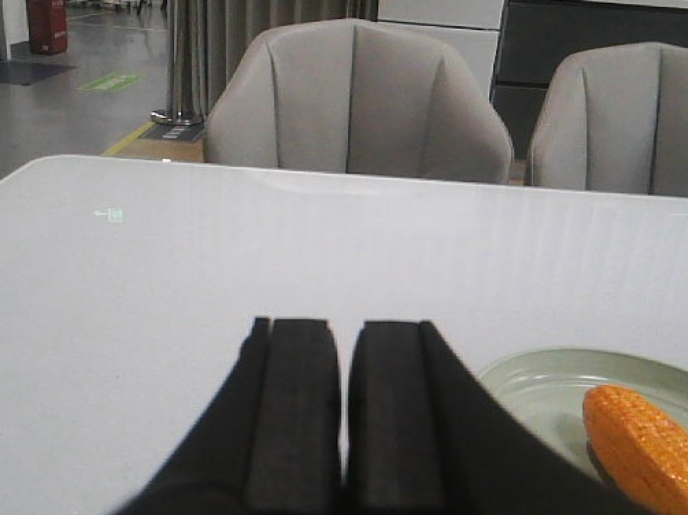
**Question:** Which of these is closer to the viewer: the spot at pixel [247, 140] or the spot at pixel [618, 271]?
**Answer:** the spot at pixel [618, 271]

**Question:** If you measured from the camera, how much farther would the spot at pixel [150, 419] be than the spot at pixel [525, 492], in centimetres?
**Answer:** ~34.2 cm

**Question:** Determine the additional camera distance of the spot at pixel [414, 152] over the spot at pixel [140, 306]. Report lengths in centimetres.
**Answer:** ~59.0 cm

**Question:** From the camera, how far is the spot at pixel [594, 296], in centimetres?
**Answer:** ~60.1 cm

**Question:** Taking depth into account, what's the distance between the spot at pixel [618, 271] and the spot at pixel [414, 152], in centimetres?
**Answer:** ~52.8 cm

